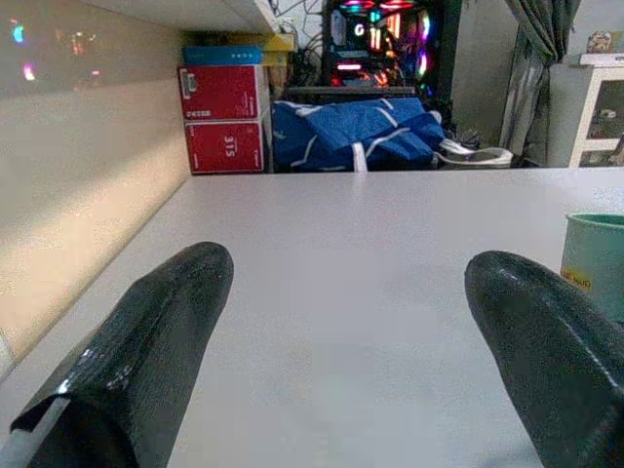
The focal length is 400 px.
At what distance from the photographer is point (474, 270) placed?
0.10 meters

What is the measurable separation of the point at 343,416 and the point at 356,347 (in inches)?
2.66

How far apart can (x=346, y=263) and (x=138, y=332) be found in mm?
385

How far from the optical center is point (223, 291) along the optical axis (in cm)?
10.0

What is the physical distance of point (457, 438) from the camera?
0.763 feet

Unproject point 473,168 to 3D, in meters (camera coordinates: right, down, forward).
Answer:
(0.345, -0.143, 0.867)

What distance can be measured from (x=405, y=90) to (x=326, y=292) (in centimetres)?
85.9

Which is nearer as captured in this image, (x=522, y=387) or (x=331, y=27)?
(x=522, y=387)

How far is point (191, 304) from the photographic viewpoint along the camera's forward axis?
0.259 ft

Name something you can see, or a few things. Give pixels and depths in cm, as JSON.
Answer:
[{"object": "mug", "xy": [595, 258], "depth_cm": 30.5}]

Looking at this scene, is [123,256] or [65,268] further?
[123,256]

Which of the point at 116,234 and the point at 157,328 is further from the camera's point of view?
the point at 116,234

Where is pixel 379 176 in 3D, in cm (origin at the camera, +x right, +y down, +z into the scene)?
(12.7, -11.1, 78.3)

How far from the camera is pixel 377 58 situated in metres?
1.27

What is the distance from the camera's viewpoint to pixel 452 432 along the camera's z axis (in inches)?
9.30

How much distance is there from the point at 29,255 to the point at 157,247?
0.16 metres

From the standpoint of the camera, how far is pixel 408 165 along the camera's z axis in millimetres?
857

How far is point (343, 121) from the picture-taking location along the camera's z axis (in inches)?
32.04
